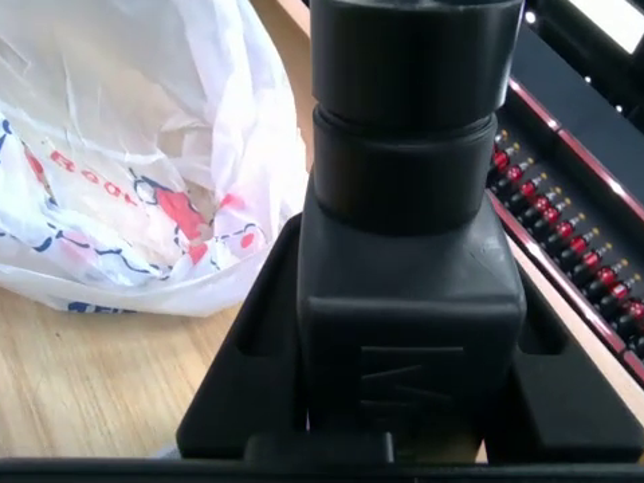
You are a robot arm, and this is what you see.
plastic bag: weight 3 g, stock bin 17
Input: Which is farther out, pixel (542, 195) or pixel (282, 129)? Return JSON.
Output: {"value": "pixel (542, 195)"}
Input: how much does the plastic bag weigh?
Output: The plastic bag weighs 3 g.
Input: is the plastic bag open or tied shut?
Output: Open.
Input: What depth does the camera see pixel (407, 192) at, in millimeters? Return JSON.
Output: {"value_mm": 72}
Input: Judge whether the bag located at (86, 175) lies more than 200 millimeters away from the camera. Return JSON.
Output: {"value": true}
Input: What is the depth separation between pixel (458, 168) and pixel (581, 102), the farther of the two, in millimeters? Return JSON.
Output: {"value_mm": 1886}
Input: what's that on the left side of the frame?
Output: It's a white plastic bag with red and blue printing.
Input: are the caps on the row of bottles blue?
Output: No, they're gold.
